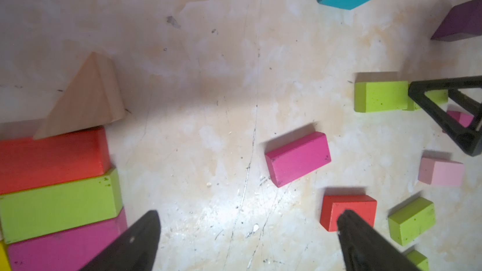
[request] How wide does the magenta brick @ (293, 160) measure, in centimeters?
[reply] 3.1 centimeters.
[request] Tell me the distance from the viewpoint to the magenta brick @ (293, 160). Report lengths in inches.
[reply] 7.0 inches.
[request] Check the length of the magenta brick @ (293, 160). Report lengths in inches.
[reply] 2.4 inches.
